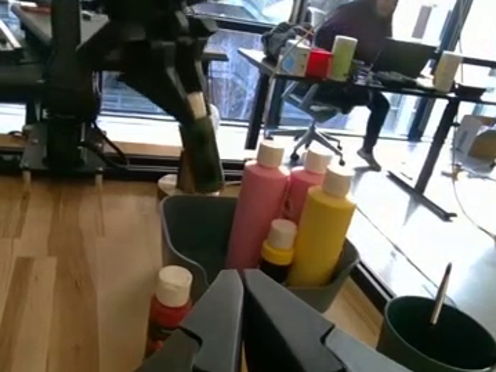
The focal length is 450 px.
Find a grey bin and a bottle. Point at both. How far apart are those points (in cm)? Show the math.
Grey bin: at (198, 215), depth ≈ 54.5 cm
Bottle: at (329, 208), depth ≈ 43.1 cm
Difference across the image ≈ 12.9 cm
Depth difference = 54.5 − 43.1 = 11.4 cm
Total distance = √(difference across the image² + depth difference²) = √(12.9² + 11.4²) = 17.2 cm
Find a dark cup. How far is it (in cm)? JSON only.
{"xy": [449, 349], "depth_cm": 35.7}
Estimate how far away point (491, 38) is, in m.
3.968
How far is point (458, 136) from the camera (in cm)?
402.5
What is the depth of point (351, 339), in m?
0.070
